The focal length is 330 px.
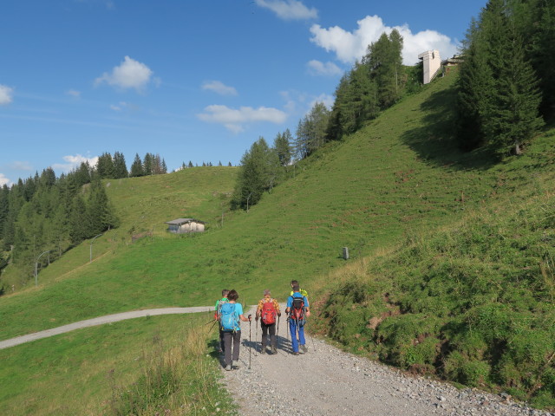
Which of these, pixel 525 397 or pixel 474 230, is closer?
pixel 525 397

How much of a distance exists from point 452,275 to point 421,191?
2987cm

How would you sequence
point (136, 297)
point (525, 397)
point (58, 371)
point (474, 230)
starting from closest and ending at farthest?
point (525, 397) → point (474, 230) → point (58, 371) → point (136, 297)

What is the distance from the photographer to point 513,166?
30938 mm

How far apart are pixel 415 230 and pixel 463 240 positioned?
52.8 feet

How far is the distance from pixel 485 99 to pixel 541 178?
1878cm

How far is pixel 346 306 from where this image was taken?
13.0 metres

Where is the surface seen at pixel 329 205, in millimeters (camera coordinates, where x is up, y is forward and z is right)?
(305, 45781, 7373)

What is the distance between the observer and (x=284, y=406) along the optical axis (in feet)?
22.2

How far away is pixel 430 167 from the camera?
42938mm

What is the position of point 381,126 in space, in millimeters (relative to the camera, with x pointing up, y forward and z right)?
(18003, 71562, 22765)

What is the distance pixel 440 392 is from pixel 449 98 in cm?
6826

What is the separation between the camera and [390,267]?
48.6 feet

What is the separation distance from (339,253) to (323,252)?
6.64ft

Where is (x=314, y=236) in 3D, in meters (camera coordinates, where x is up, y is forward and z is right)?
(-3.34, 38.62, 4.37)

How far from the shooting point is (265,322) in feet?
34.8

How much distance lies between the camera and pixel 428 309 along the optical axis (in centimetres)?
988

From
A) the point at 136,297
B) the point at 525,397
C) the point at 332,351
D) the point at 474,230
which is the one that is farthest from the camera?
the point at 136,297

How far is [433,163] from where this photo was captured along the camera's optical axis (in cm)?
4372

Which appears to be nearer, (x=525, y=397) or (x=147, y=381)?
(x=525, y=397)

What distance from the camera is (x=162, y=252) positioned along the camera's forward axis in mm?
47531

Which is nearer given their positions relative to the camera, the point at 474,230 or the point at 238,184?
the point at 474,230

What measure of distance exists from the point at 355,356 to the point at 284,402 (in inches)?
147
